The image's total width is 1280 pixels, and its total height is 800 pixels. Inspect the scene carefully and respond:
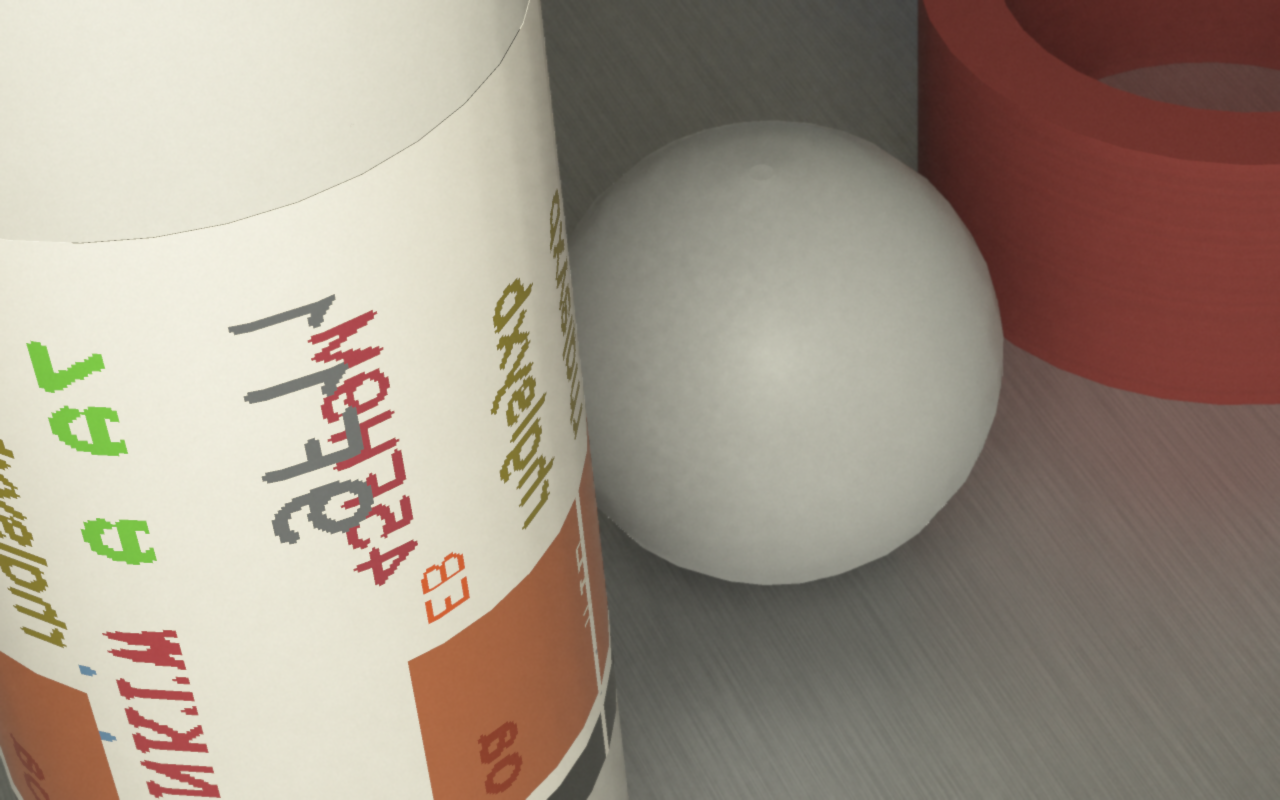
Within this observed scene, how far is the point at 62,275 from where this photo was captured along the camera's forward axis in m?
0.258

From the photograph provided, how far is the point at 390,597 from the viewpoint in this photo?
0.966 feet

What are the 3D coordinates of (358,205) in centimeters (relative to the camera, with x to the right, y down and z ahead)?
(-2.6, -1.8, 26.1)

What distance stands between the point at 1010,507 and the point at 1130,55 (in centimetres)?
11.1

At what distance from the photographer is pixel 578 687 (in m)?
0.332

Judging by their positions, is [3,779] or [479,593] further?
[3,779]

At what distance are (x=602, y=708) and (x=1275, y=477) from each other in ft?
0.446

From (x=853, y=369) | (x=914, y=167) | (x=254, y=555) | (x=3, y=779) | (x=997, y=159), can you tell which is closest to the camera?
(x=254, y=555)

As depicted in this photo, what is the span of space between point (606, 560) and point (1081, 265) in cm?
8.6

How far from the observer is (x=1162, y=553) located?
422 mm

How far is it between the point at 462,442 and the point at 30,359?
0.046 meters

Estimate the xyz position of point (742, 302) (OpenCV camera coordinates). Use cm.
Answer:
(1.4, -1.3, 37.7)

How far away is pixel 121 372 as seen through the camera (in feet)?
0.871

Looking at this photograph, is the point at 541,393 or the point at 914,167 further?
the point at 914,167

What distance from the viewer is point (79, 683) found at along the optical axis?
0.301 metres

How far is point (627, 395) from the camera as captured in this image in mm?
384

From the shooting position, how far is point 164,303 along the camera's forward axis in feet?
0.853

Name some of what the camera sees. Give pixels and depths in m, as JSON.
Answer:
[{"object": "ball", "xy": [780, 351], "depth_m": 0.377}]
